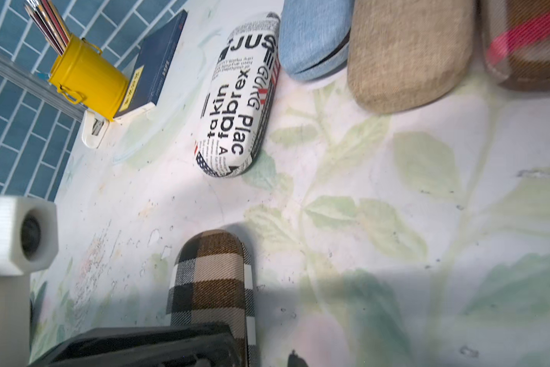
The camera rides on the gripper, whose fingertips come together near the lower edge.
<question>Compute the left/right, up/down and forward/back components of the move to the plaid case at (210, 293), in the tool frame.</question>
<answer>Shift 0.024 meters left, 0.028 meters down and 0.068 meters forward.</answer>
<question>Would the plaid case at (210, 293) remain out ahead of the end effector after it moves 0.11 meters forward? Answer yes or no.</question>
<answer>No.</answer>
